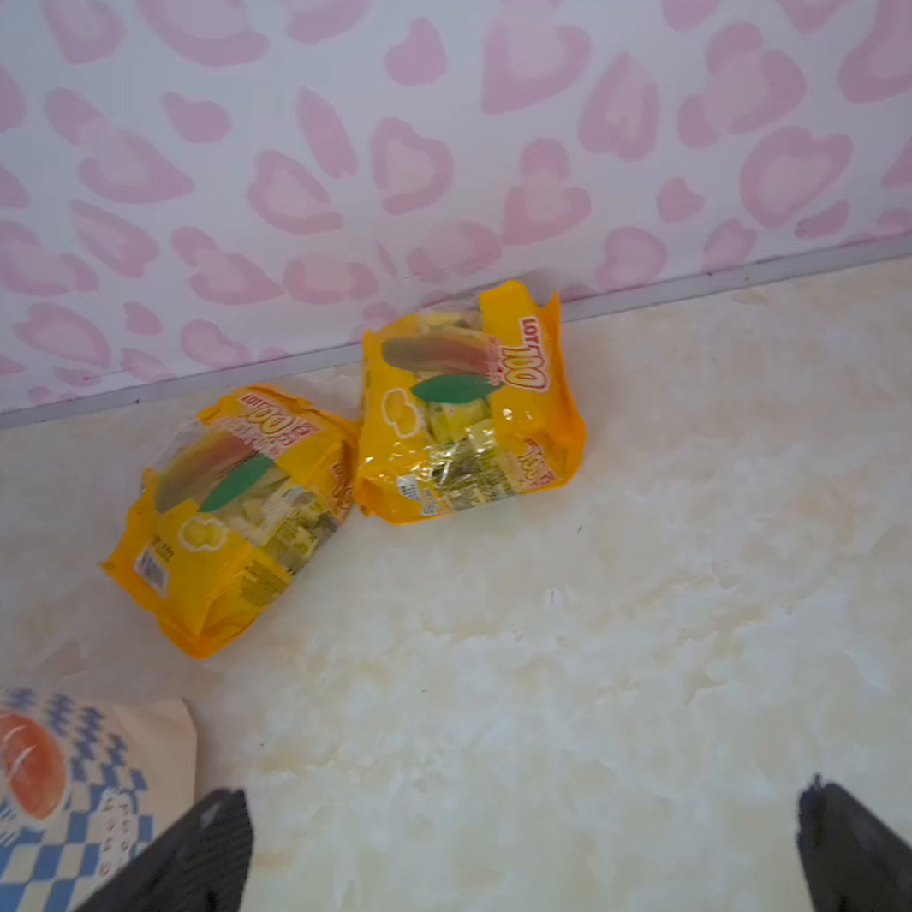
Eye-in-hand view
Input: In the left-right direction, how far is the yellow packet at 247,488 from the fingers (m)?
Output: 0.181 m to the left, approximately.
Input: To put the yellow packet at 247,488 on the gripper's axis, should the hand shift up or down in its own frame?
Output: Move down.
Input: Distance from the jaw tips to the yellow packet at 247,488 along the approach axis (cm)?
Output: Something like 29.2 cm.
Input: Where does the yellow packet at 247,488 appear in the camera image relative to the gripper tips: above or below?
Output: The yellow packet at 247,488 appears above the gripper tips in the camera image.
